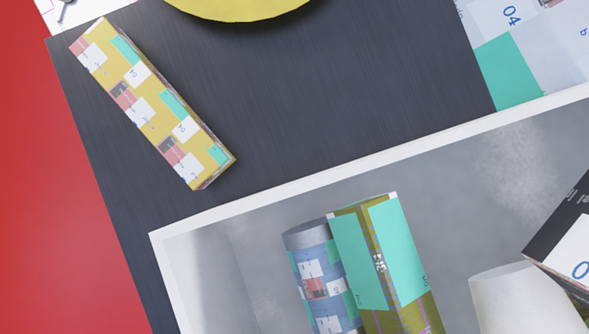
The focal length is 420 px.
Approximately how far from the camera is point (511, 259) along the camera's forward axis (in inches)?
16.50

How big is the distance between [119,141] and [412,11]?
0.33m

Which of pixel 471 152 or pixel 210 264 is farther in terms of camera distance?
pixel 471 152

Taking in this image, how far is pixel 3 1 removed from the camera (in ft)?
4.66

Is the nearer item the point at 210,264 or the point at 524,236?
the point at 210,264

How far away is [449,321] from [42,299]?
1.44 m

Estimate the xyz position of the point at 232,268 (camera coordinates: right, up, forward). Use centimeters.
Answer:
(-6.0, -9.8, 40.6)

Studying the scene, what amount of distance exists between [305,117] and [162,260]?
0.722ft

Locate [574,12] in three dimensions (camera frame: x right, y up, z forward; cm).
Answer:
(28.0, 15.4, 42.2)

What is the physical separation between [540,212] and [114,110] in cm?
44.8

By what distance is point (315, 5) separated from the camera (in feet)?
1.42

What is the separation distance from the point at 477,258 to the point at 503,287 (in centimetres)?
12.5

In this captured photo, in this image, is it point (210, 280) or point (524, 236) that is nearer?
point (210, 280)

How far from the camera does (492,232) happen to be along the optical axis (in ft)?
1.38

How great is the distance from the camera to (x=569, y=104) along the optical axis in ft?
1.37

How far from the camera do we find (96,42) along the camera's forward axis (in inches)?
15.89

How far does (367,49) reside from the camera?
16.93 inches

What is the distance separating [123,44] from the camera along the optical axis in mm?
402

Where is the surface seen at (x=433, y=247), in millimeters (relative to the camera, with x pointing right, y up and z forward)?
(139, -81, 423)

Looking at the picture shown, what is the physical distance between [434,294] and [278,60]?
285 mm

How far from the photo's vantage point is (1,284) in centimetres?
141.7
